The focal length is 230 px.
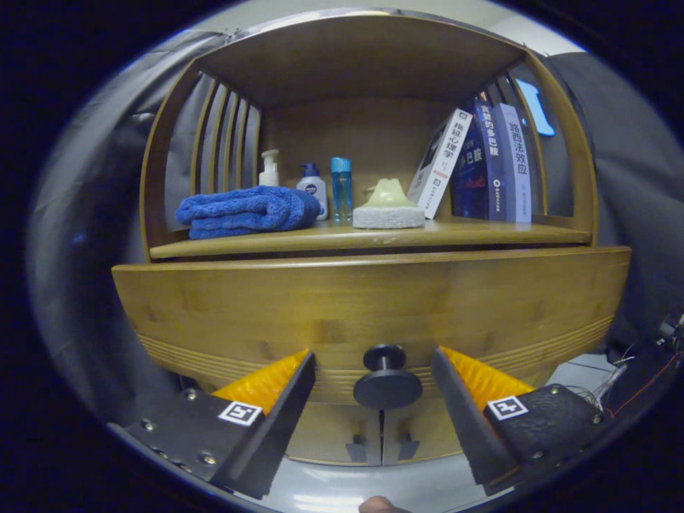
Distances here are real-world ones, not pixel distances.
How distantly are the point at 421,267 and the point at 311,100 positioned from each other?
1.994ft

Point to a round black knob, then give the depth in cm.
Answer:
(386,377), 11.2 cm

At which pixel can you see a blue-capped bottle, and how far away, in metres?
(311, 185), 0.459 metres

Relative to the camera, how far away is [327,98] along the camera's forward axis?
0.47 m

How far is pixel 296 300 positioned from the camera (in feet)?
0.45

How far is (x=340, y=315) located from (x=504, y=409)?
0.351 feet

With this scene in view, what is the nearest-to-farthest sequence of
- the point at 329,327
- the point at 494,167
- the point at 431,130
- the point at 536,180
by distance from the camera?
the point at 329,327 → the point at 536,180 → the point at 494,167 → the point at 431,130

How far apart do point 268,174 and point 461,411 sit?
1.712ft

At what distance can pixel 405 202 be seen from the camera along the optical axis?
212 mm

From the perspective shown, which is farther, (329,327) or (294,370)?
(329,327)

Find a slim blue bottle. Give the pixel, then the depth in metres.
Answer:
(340, 188), 0.441 metres

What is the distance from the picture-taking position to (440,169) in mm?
333

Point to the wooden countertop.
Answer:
[482, 231]

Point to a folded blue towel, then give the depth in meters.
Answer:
(244,210), 0.248 meters

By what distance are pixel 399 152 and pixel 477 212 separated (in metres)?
0.26

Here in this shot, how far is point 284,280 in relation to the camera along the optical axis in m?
0.14

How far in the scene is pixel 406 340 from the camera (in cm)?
13.6

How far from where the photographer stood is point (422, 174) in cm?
40.1

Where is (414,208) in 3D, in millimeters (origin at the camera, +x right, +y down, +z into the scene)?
(68, -54, 212)

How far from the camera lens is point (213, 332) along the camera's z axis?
0.15 meters

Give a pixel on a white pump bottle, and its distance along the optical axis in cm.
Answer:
(268, 169), 45.8 cm

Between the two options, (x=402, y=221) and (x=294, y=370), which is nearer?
(x=294, y=370)

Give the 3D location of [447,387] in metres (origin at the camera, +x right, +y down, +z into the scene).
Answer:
(0.055, 0.082, 0.098)
